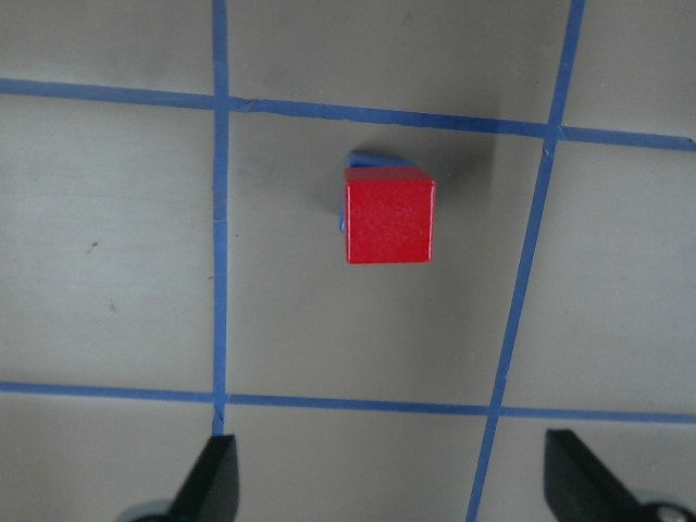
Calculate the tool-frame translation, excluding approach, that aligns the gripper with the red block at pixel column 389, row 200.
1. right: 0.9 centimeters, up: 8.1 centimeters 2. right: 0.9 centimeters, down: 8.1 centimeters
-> 1
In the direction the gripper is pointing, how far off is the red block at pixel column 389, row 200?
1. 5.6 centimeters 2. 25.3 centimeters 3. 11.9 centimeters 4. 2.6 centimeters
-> 3
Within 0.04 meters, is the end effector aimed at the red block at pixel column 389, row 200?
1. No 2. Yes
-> 1
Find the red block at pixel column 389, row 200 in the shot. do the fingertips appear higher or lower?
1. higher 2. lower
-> 2
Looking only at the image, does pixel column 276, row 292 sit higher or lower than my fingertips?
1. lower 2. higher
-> 2
